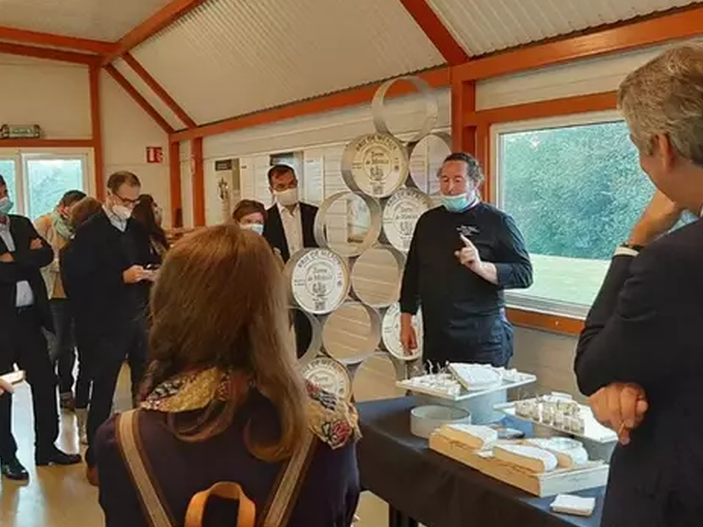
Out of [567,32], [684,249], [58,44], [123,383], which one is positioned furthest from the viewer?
[58,44]

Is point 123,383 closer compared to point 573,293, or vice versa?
point 573,293

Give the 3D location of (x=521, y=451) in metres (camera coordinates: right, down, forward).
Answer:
(0.47, 0.52, 2.38)

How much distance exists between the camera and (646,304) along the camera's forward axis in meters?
1.33

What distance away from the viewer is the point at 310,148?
6834 millimetres

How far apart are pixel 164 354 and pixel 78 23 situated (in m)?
7.52

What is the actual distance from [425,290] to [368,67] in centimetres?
221

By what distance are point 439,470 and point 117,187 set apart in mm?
2689

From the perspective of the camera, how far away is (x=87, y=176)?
9.65 m

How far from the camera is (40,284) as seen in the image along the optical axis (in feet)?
14.4

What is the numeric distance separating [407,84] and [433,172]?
1.92 ft

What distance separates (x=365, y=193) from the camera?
4612mm

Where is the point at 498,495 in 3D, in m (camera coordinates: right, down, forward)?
(0.40, 0.64, 2.36)

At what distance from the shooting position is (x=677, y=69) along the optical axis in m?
1.36

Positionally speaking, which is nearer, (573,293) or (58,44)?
(573,293)

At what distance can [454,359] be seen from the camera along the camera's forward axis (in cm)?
392

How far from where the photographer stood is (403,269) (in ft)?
15.6

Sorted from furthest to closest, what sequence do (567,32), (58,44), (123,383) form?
(58,44), (123,383), (567,32)

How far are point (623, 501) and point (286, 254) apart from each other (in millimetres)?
4107

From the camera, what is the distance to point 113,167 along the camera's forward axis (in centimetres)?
973

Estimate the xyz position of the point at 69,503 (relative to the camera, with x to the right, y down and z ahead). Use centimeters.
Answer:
(-142, 120, 408)

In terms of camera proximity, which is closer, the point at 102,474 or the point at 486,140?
the point at 102,474

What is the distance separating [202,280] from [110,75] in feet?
29.7
